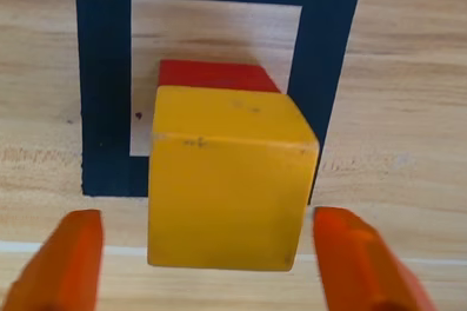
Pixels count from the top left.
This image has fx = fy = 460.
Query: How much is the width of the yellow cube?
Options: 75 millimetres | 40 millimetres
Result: 40 millimetres
